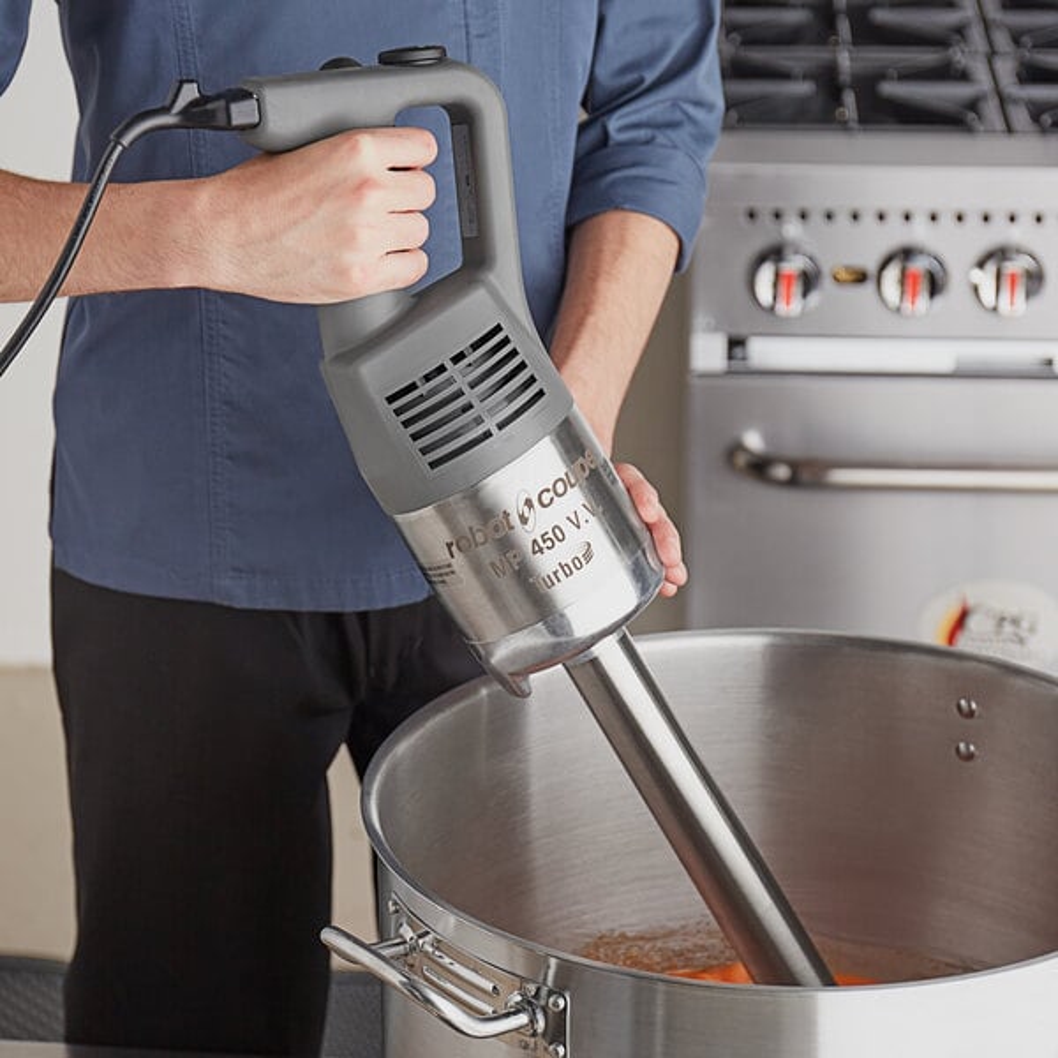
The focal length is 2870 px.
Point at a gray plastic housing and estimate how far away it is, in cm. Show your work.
Location: (445, 334)
Endpoints: (385, 66), (462, 489)
Size in pixels = √((462 - 385)² + (489 - 66)²) = 430 px
Real size ≈ 26.4 cm
Distance from the camera = focal length × real size / size in pixels = 2870 × 26.4 / 430 = 176.2 cm
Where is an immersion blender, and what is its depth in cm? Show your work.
Location: (517, 476)
Endpoints: (327, 67), (757, 977)
Size in pixels = √((757 - 327)² + (977 - 67)²) = 1006 px
Real size ≈ 62.2 cm
Distance from the camera = focal length × real size / size in pixels = 2870 × 62.2 / 1006 = 177.4 cm
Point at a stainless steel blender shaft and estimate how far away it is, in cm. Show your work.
Location: (693, 815)
Endpoints: (591, 649), (799, 984)
Size in pixels = √((799 - 591)² + (984 - 649)²) = 394 px
Real size ≈ 25.9 cm
Distance from the camera = focal length × real size / size in pixels = 2870 × 25.9 / 394 = 188.7 cm
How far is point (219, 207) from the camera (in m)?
1.925
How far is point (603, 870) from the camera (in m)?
2.221
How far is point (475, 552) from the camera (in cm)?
176.4
